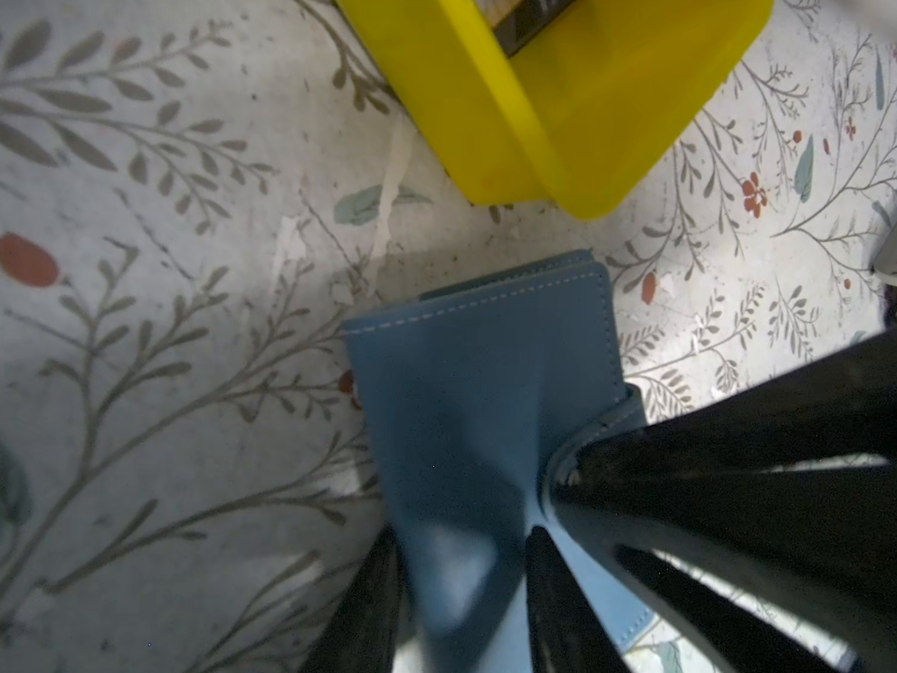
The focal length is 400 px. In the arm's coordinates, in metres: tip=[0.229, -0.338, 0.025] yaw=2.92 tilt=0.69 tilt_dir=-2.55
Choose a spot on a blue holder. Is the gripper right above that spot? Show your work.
Blue holder: at (478, 367)
Where the gripper would land: (460, 549)
Offset right in the picture ≈ -0.002 m
Offset up in the picture ≈ 0.042 m
Picture right, in the arm's axes = (cos(yaw), sin(yaw)) = (cos(2.92), sin(2.92)) = (-0.976, 0.220)
Picture up, in the arm's axes = (-sin(yaw), cos(yaw)) = (-0.220, -0.976)
Move = offset right * picture right + offset up * picture up = -0.002 * (-0.976, 0.220) + 0.042 * (-0.220, -0.976) = (-0.007, -0.041) m
New position = tip + move = (0.229, -0.338) + (-0.007, -0.041) = (0.222, -0.379) m
Length of the move = sqrt((-0.007)^2 + (-0.041)^2) = 0.042 m
Lined up (within 0.02 m)? 0.042 >= 0.02, so no
